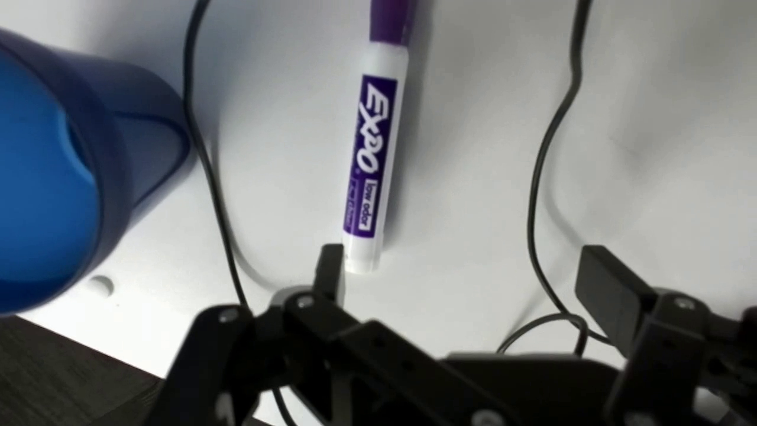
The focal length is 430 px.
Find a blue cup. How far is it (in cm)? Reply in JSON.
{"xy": [112, 148], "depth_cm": 11.7}
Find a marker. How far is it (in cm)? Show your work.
Pixel: (372, 148)
Edges: (355, 132), (396, 138)
Apparent size = √((396 - 355)² + (138 - 132)²) = 41 px
Real size ≈ 1.7 cm
Distance = focal length × real size / apparent size = 430 × 1.7 / 41 = 17.8 cm
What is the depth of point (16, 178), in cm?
16.3
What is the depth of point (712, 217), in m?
0.200
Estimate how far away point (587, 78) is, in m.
0.182
